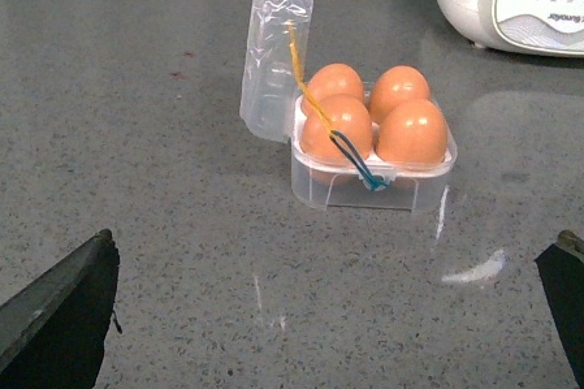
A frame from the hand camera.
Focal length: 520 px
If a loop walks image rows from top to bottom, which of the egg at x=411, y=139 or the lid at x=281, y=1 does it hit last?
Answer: the egg
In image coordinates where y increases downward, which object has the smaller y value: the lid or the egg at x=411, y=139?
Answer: the lid
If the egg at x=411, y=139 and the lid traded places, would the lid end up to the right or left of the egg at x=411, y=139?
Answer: right
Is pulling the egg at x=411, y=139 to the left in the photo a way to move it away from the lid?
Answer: no
